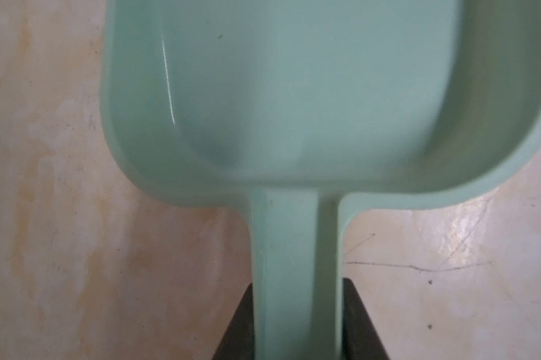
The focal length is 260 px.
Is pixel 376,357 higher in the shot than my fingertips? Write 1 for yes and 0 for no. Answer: 0
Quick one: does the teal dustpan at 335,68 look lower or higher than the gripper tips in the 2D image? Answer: higher
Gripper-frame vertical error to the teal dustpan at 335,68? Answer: up by 0.067 meters
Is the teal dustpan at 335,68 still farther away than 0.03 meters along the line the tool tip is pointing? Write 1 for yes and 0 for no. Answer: 1
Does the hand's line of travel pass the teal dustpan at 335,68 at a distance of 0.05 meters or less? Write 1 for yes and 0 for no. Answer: 0
